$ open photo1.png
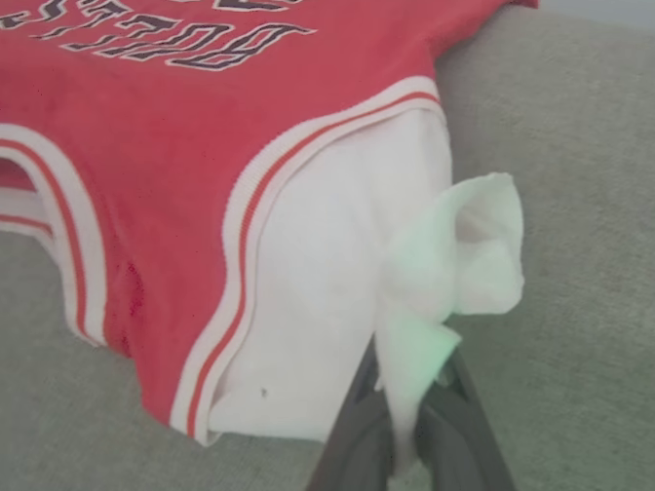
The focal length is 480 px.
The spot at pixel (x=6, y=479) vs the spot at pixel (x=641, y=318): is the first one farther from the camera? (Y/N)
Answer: Y
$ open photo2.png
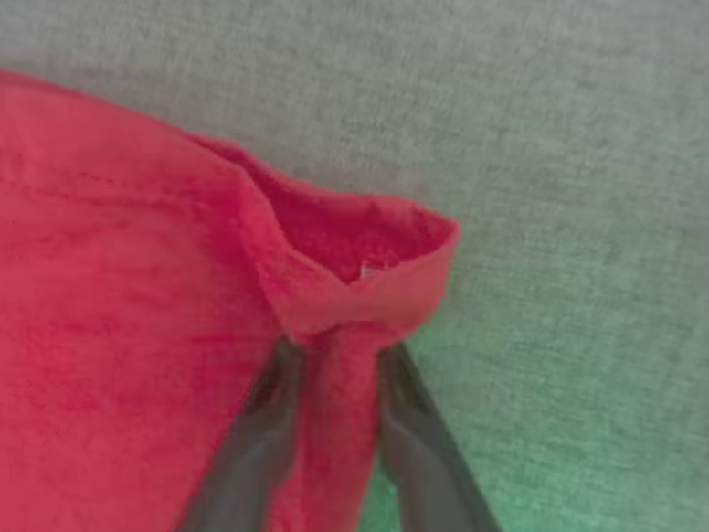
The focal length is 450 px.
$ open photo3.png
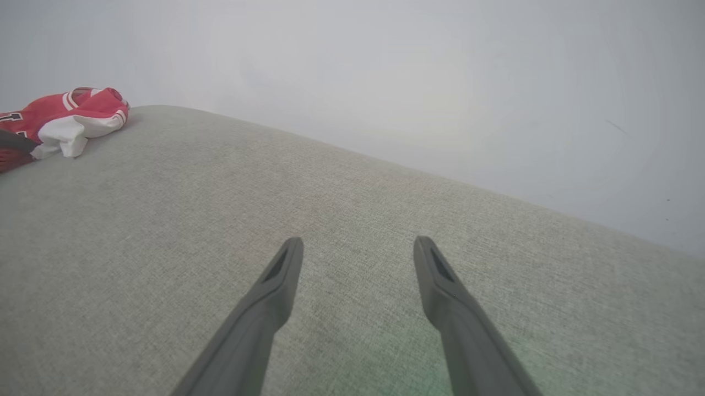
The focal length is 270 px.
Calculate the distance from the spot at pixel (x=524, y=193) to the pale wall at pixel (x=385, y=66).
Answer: Around 9.8 inches
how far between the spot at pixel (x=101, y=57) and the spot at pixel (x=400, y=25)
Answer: Around 33.7 inches
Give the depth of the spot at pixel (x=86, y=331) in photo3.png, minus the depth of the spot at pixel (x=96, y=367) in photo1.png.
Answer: -2.9 inches
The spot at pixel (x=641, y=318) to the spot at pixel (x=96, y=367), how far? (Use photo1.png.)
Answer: Around 8.9 inches
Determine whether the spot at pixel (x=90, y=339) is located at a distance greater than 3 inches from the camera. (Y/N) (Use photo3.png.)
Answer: Y
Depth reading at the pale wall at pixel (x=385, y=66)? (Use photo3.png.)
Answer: Around 14.2 inches
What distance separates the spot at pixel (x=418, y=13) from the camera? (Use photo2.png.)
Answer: Around 4.4 inches
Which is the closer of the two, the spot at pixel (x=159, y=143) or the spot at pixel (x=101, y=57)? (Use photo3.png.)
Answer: The spot at pixel (x=159, y=143)
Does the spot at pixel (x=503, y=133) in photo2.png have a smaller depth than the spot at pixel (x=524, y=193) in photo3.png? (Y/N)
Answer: Y
